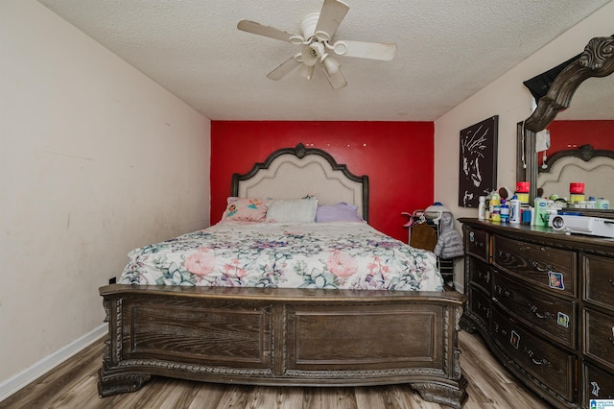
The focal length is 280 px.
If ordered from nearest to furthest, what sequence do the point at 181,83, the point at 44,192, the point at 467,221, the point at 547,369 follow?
the point at 547,369
the point at 44,192
the point at 467,221
the point at 181,83

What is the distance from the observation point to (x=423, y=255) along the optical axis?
1743mm

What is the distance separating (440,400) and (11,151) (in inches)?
112

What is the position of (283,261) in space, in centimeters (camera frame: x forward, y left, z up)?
(170, 14, -35)

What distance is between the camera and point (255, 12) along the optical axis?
177 cm

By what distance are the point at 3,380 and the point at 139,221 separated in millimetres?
1420

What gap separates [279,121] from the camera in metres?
4.23

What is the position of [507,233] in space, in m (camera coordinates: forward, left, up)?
(1.85, -1.34, -0.20)

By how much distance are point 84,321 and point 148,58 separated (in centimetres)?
222

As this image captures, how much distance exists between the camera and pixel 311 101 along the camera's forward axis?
11.1ft

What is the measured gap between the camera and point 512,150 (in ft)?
8.23

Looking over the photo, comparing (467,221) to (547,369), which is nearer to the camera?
(547,369)

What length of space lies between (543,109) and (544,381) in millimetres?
1860

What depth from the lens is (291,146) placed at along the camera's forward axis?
422 cm

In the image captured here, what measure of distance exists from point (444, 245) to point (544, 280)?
1832 millimetres

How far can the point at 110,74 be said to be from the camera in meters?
2.32

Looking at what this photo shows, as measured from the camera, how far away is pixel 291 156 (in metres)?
4.19

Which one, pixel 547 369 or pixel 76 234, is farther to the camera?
pixel 76 234

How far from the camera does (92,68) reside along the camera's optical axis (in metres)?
2.16

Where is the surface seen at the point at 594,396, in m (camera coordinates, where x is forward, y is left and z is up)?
(1.30, -1.36, -0.91)

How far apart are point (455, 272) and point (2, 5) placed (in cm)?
453

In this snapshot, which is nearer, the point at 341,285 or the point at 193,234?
the point at 341,285

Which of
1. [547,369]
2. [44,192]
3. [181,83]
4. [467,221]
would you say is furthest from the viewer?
[181,83]
